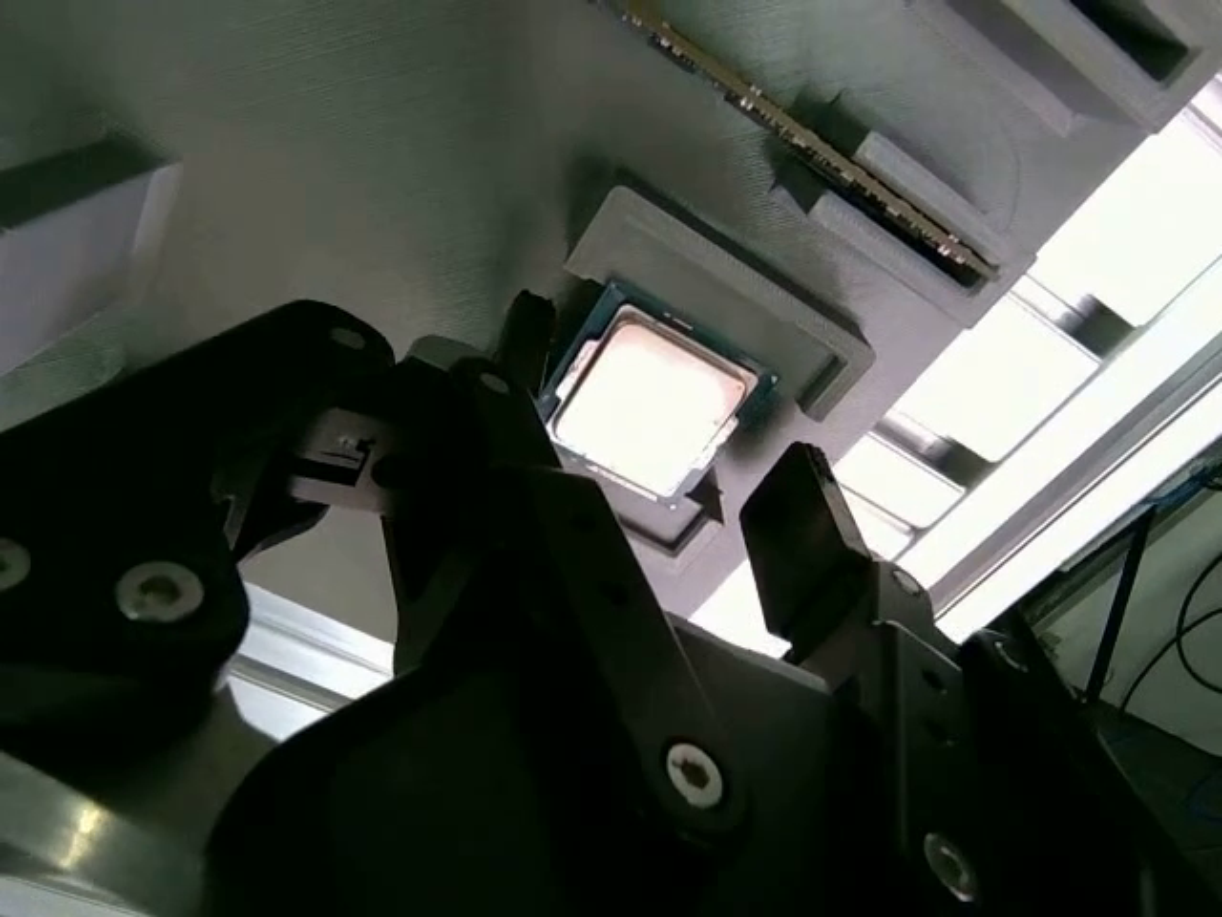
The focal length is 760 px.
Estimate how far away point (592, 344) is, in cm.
13.8
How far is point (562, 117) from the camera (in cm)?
12.8
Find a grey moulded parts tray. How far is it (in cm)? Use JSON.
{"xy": [642, 243], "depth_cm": 12.9}
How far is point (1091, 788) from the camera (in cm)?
8.6
